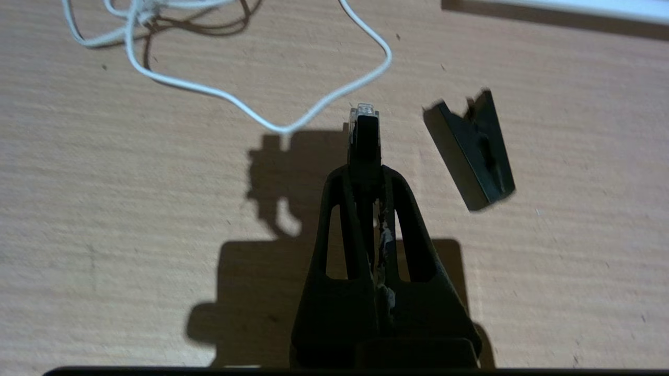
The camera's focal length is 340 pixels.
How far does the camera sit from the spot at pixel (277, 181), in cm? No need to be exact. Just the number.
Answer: 16
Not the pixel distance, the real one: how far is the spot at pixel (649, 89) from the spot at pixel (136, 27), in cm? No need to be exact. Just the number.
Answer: 30
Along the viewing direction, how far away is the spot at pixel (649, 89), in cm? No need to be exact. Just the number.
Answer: 20
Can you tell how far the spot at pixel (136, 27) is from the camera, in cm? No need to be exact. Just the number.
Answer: 18
